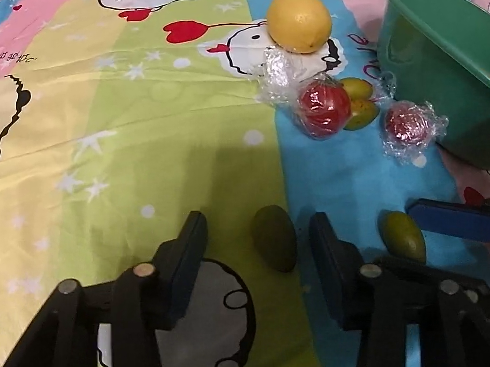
How does the lemon at [299, 20] compare with the basin at [482, 82] in distance from the camera? Answer farther or closer.
farther
Given a 0.9 centimeters finger opening, is the small green fruit at [274, 244] narrow enough?
no
Taking the basin at [482, 82] as the fixed target, in which direction, right or left, must the wrapped red apple at [323, 109] travel within the frame?
right
To bring the lemon at [299, 20] to the basin at [482, 82], is the motion to the right or to the left in the image?
right
From the camera's view, to reach the small green fruit at [274, 244], which way must the wrapped pink-red fruit at [409, 126] travel horizontally?
left
In this photo, which way must the lemon at [299, 20] travel vertically to reach the small green fruit at [274, 244]: up or down?
down
The direction from the small green fruit at [274, 244] to the wrapped pink-red fruit at [409, 126] in the image: down or up?
up
If the small green fruit at [274, 244] stays put, does the lemon at [299, 20] need a nudge closer to the camera or farther from the camera to meet it?
closer
